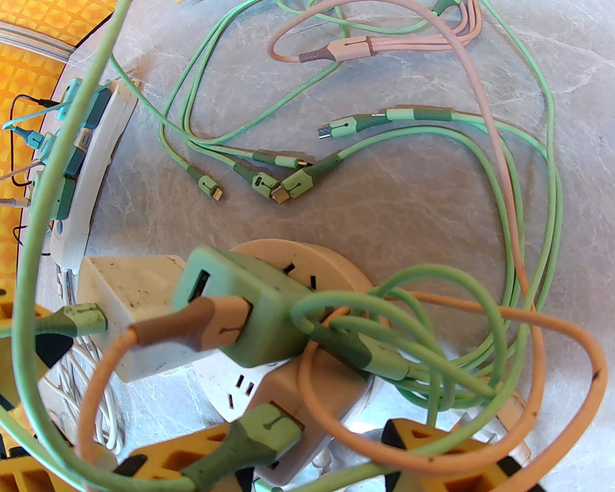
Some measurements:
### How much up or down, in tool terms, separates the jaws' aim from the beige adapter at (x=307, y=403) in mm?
Up by 17 mm.

